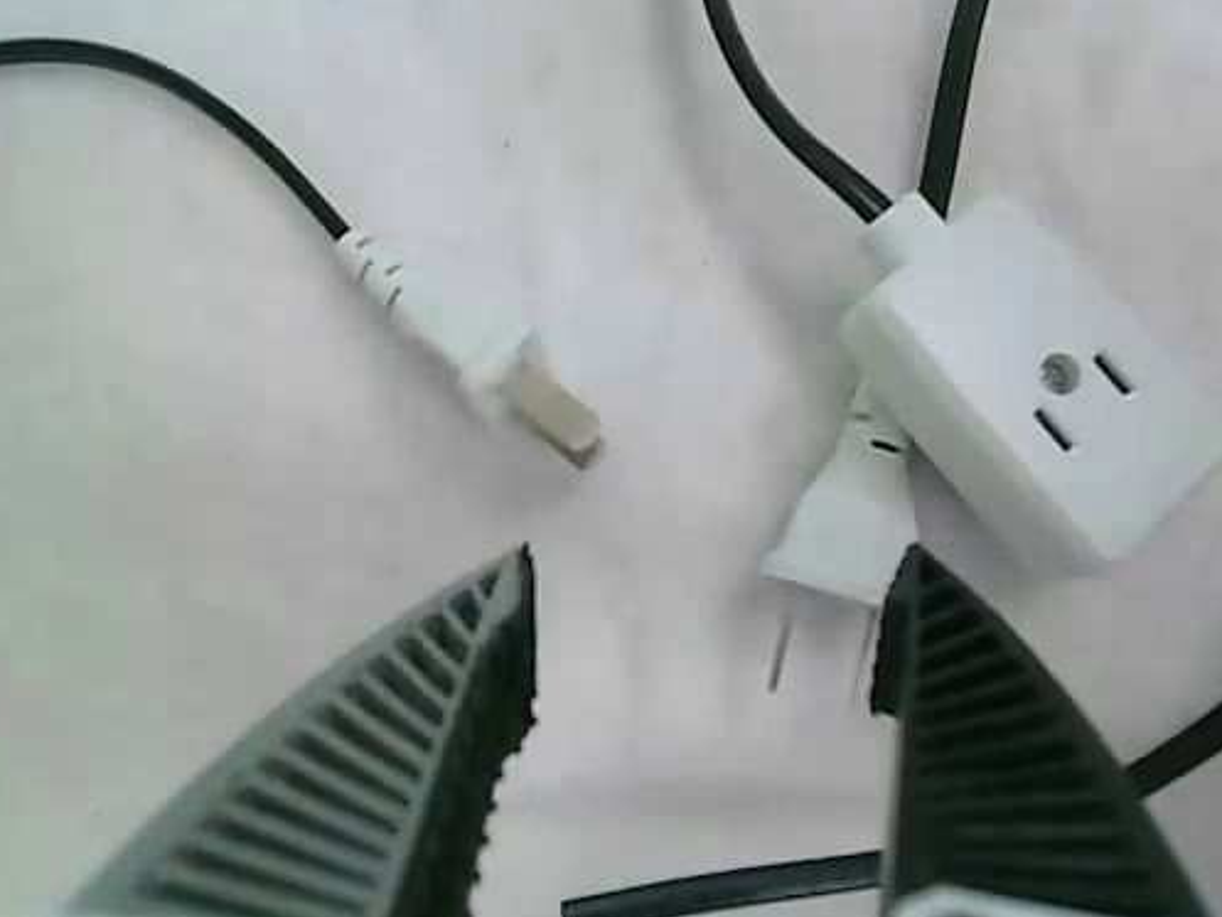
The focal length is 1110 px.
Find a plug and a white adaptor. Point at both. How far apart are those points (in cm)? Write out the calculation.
Plug: pixel (492, 352), depth ≈ 16.1 cm
White adaptor: pixel (1068, 426), depth ≈ 14.7 cm
Offset in the image plane ≈ 7.8 cm
Depth offset = 16.1 - 14.7 = 1.4 cm
Total distance = √(offset in the image plane² + depth offset²) = √(7.8² + 1.4²) = 7.9 cm
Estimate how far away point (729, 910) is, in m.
0.169
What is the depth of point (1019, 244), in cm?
15.6
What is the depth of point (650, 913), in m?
0.167
